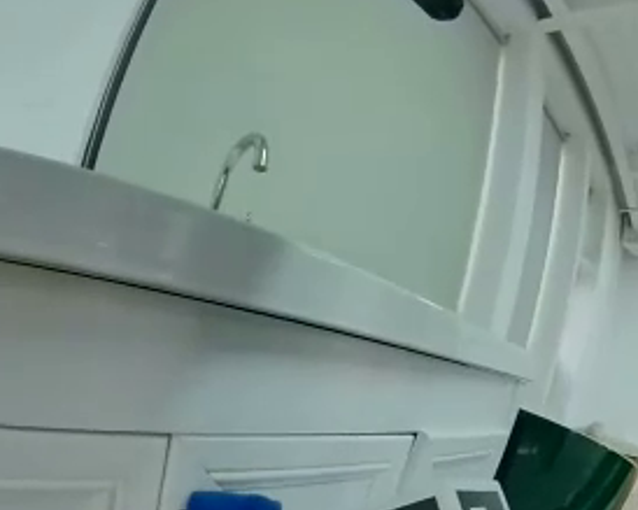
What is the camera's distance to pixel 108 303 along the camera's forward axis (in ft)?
0.589

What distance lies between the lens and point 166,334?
20.1 centimetres

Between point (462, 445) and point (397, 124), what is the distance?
1.208m

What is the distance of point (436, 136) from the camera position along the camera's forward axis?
1.532 m

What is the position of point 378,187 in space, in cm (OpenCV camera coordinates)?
(20.9, -24.3, 129.7)

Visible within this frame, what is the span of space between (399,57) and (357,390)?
144.9cm

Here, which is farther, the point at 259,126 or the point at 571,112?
the point at 571,112

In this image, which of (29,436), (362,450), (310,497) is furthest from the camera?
(362,450)

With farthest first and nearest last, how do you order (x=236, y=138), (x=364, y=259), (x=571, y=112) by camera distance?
(x=571, y=112)
(x=364, y=259)
(x=236, y=138)

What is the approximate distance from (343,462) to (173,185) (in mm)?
770

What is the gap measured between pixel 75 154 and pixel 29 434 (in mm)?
592

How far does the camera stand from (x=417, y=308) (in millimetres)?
326

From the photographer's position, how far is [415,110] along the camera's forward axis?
4.735 ft

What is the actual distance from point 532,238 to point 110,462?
258.4 cm

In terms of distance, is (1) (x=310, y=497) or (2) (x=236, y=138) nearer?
(1) (x=310, y=497)

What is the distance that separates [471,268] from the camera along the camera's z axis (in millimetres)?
1708

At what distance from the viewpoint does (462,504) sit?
0.119m

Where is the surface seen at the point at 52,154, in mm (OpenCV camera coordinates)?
(-462, -210, 551)

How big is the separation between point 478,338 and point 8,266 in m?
0.465

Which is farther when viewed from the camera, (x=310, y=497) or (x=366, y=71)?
(x=366, y=71)

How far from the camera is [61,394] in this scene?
15.7cm

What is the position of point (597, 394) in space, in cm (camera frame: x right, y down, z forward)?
(249.6, 103.6, 252.0)

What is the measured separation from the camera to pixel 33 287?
15.5cm
